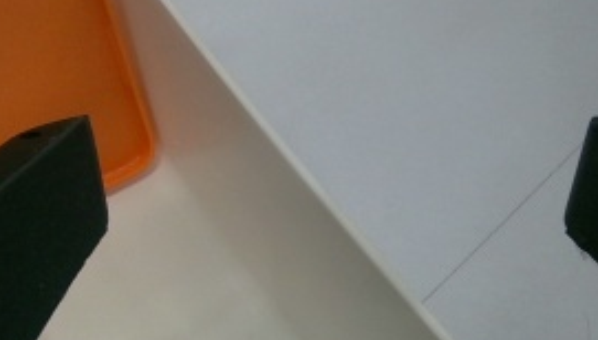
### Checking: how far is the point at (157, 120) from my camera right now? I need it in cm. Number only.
22.0

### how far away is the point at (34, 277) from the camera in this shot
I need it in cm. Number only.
7.0

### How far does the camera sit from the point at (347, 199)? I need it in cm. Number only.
25.2

